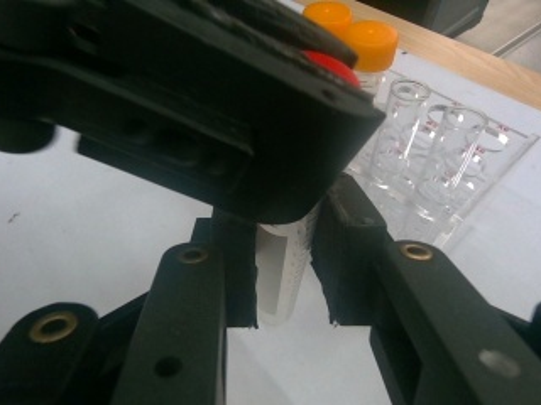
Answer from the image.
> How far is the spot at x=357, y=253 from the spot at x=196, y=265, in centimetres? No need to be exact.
Approx. 4 centimetres.
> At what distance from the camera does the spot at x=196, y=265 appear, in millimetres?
Approx. 78 millimetres.
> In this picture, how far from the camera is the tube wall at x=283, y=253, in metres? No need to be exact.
Approx. 0.11 metres.
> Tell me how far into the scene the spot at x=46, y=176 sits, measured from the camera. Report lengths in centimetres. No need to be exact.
Approx. 25 centimetres.
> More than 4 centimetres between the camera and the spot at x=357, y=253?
Yes.
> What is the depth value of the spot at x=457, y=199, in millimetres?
Approx. 157 millimetres.
